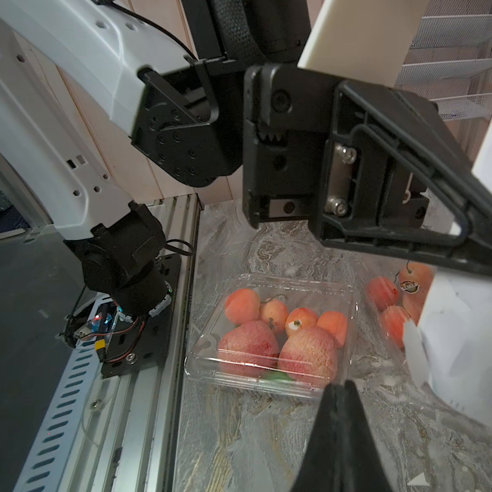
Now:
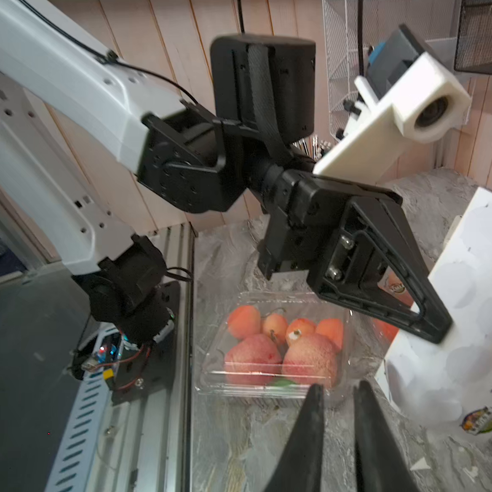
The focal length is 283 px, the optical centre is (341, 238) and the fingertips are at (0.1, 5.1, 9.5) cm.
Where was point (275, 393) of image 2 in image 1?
[269, 388]
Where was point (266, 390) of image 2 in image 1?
[259, 383]
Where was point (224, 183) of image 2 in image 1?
[225, 145]
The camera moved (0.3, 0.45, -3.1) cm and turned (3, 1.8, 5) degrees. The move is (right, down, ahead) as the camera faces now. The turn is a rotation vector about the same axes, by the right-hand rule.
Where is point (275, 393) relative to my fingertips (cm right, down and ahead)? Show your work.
In image 1: (269, 388)
Lens distortion: small
With the camera's turn undone = (269, 388) rotated by (-3, -1.8, -5) degrees = (272, 415)
Shift in y = 415 − 393 = 22 px
Pixels from centre = 415 − 238 = 177 px
Depth = (focal length × move down − pixels from centre × move ahead) / shift = (283 × 0.45 − 177 × (-3.1)) / 22 = (127.35 − (-548.7)) / 22 = 676.05 / 22 = 30.7 cm
Right of the camera ≈ -7.2 cm
Down from the camera ≈ 15.8 cm
From the fingertips = (right, down, depth) − fingertips = (-7.2, 15.8, 30.7) − (0.1, 5.1, 9.5) = (-7.3, 10.7, 21.2) cm
Between the fingers? no
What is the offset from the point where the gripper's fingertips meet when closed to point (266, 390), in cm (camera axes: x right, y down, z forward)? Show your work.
In image 1: (259, 383)
Lens distortion: small
With the camera's turn undone = (259, 383) rotated by (-3, -1.8, -5) degrees = (261, 411)
Shift in y = 411 − 390 = 21 px
Pixels from centre = 411 − 238 = 173 px
Depth = (focal length × move down − pixels from centre × move ahead) / shift = (283 × 0.45 − 173 × (-3.1)) / 21 = (127.35 − (-536.3)) / 21 = 663.65 / 21 = 31.6 cm
Right of the camera ≈ -8.5 cm
Down from the camera ≈ 15.9 cm
From the fingertips = (right, down, depth) − fingertips = (-8.5, 15.9, 31.6) − (0.1, 5.1, 9.5) = (-8.6, 10.8, 22.1) cm
Between the fingers? no
